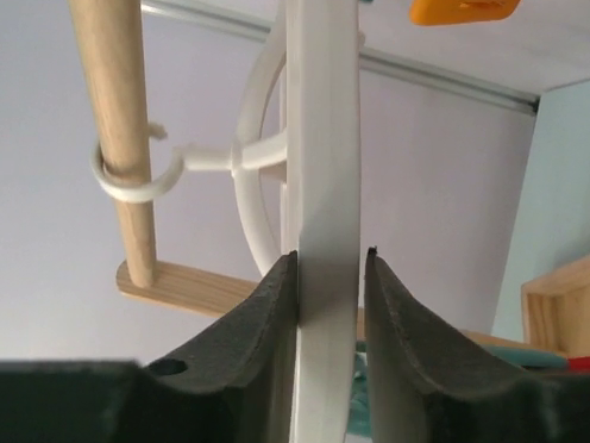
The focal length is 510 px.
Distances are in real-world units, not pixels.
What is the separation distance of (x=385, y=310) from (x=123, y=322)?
0.802m

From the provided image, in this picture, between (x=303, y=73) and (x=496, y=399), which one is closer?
(x=496, y=399)

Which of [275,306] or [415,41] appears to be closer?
[275,306]

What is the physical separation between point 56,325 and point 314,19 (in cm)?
81.0

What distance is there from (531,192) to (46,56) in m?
0.791

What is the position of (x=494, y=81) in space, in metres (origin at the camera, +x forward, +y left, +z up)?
(0.859, -0.348, 0.243)

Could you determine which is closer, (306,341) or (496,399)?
(496,399)

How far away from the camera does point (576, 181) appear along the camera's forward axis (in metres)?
0.715

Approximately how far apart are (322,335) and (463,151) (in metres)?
0.828

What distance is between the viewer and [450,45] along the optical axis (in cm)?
74.0

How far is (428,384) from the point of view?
0.199 ft

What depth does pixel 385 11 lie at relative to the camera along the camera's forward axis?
2.202ft

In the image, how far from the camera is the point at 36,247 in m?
0.813

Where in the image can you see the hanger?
[322, 97]

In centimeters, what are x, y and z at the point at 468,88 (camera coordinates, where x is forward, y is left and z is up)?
(87.2, -30.5, 23.3)

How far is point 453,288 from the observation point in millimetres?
922

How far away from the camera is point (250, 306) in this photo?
0.103m

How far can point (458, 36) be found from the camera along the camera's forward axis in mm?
695
